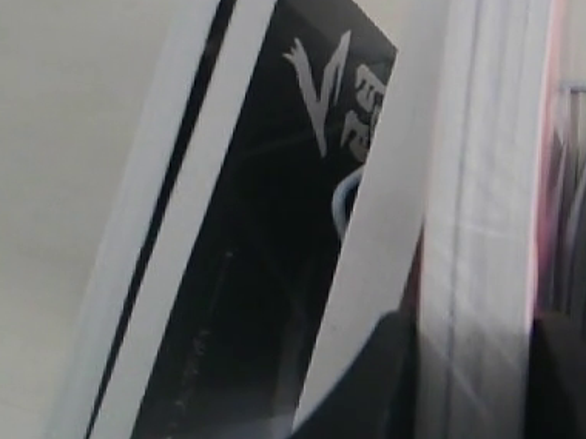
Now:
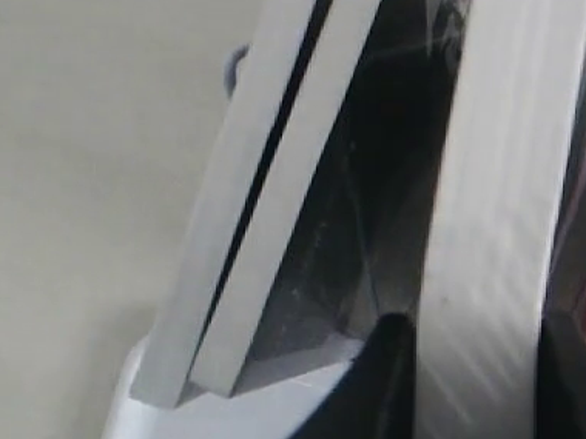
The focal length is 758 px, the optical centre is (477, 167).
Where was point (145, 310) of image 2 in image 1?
hidden
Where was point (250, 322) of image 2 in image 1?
[127, 430]
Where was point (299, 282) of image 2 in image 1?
[183, 393]
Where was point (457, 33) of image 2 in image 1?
[362, 125]
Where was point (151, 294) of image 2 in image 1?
hidden
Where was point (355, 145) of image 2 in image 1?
[236, 248]
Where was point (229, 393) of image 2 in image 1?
out of view
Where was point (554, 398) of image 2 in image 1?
on the gripper
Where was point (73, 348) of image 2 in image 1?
out of view
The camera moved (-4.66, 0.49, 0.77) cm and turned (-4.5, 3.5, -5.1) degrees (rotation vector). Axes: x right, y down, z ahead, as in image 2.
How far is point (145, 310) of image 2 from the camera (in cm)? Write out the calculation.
Match in image 1: hidden, so can't triangulate
Estimated depth ~ 38.1 cm
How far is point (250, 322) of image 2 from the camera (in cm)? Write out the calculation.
Match in image 1: (127, 430)
Lens distortion: small
Without the rotation = (127, 430) rotated by (4.5, -3.5, 5.1) degrees = (58, 338)
Parallax in x = 58 - 250 = -192 px
Pixels from centre = 58 - 477 = -419 px
Depth = (focal length * move right - pixels from centre * move ahead) / parallax = (758 * (-4.66) - (-419) * 0.77) / (-192) = (-3532.28 - (-322.63)) / (-192) = -3209.65 / (-192) = 16.7 cm
